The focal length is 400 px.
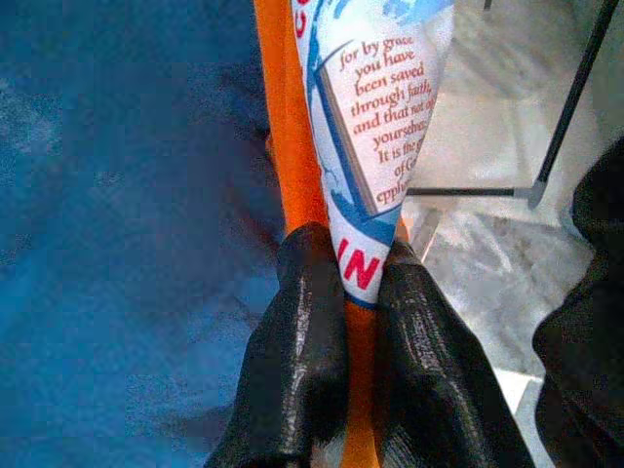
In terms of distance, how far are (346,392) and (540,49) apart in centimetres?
108.3

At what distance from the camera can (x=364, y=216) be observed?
6.6 cm

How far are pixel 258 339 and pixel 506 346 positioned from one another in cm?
76.1

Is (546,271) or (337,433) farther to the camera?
(546,271)

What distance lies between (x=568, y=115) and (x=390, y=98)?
2.412 feet

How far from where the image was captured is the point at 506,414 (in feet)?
0.186

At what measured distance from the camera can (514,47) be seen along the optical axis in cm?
92.1

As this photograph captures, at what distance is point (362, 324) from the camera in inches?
2.77

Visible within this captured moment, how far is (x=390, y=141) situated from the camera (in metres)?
0.063

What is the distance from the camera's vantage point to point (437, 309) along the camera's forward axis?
6.4cm

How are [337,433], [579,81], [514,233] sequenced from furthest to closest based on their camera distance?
[514,233]
[579,81]
[337,433]

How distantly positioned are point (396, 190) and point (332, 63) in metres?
0.022

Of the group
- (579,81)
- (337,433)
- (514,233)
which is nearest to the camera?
(337,433)

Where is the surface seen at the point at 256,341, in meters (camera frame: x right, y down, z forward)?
(-0.008, 0.017, 0.061)

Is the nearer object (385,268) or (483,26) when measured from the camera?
(385,268)

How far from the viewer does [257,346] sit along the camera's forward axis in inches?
2.40

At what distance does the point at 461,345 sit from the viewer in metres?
0.062

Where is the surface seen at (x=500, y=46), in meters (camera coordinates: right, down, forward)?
(0.445, -0.427, 0.928)

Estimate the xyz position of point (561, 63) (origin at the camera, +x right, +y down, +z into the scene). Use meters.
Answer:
(0.558, -0.367, 0.882)

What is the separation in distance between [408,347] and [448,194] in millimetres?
803

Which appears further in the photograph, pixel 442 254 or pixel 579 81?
pixel 442 254

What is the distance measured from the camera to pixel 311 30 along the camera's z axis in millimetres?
63

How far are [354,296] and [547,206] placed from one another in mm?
854
